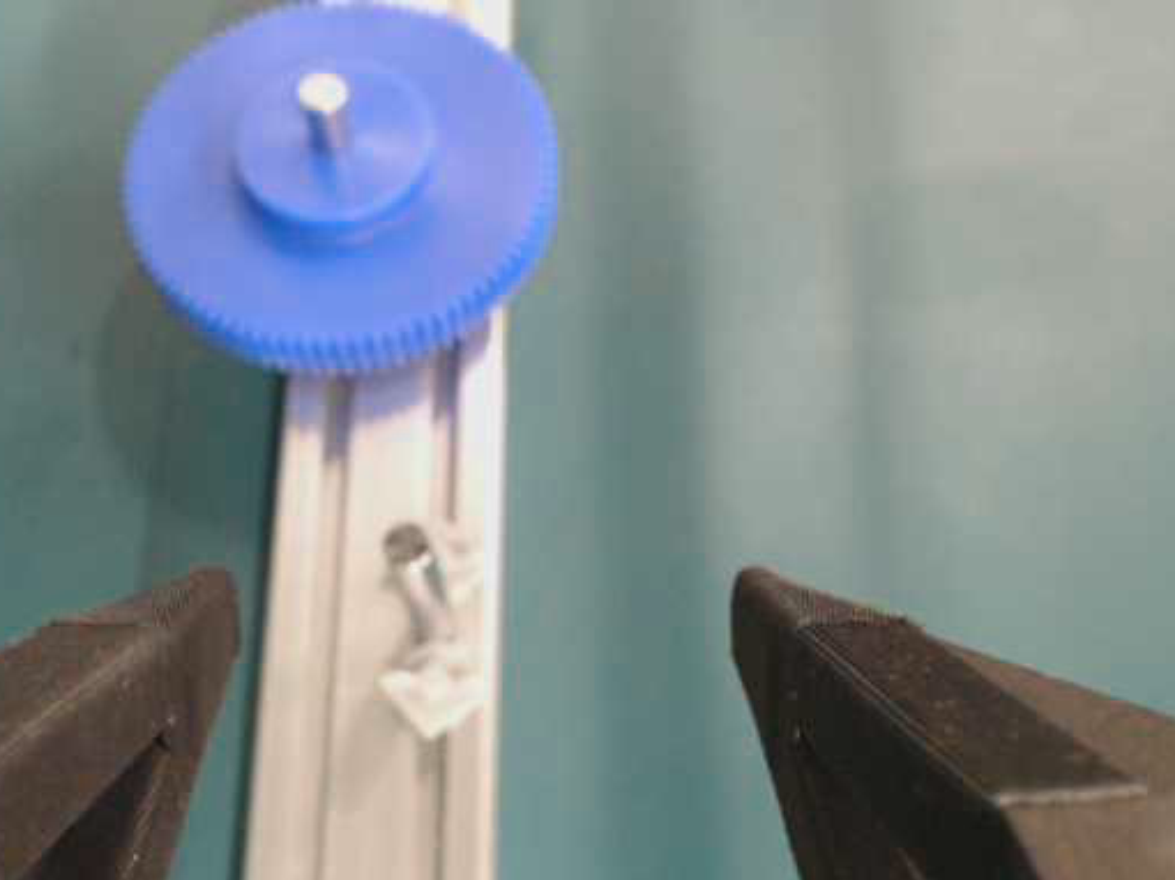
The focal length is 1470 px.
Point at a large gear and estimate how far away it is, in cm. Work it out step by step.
Pixel: (339, 178)
Edge pixels: (125, 179), (555, 201)
Apparent size = √((555 − 125)² + (201 − 179)²) = 431 px
Real size ≈ 12.3 cm
Distance from the camera = focal length × real size / apparent size = 1470 × 12.3 / 431 = 42.0 cm
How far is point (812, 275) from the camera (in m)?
0.459
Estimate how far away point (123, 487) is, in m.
0.438
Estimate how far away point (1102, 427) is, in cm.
43.3
